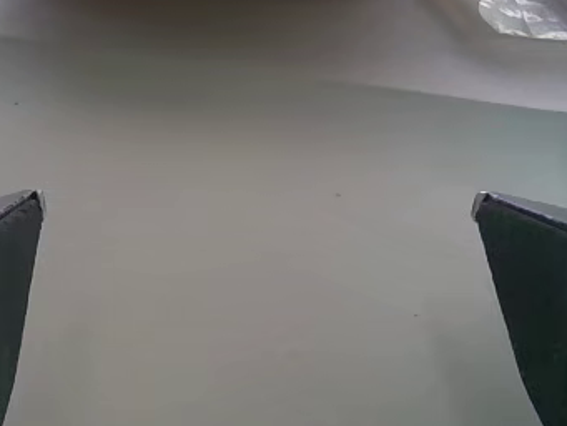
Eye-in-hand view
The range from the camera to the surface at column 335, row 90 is 20.9 centimeters.
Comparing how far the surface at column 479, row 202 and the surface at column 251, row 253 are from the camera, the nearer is the surface at column 479, row 202.
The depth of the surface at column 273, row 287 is 13.6 centimeters.
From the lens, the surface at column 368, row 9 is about 27.3 centimeters away.
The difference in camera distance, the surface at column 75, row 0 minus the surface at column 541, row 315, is 15.0 centimeters.
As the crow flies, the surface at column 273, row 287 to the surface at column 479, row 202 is 4.7 centimeters.
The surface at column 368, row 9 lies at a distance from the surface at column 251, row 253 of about 16.6 centimeters.
